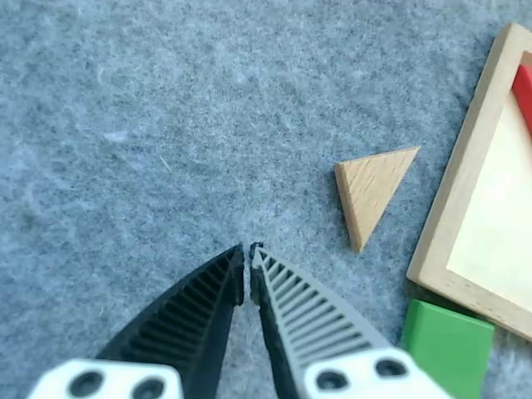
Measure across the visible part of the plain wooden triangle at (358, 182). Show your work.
Physical size ≈ 2.4 cm
Opposite edges: (334, 169), (389, 200)
Size in pixels = √((389 − 334)² + (200 − 169)²) = 63 px
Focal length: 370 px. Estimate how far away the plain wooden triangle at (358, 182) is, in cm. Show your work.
Depth = focal length × physical size / size in pixels = 370 × 2.4 / 63 = 14.1 cm
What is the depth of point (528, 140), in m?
0.16
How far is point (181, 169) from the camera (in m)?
0.14
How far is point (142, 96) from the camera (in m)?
0.14
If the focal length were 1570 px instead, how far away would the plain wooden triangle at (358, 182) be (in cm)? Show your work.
Depth = focal length × physical size / size in pixels = 1570 × 2.4 / 63 = 59.8 cm
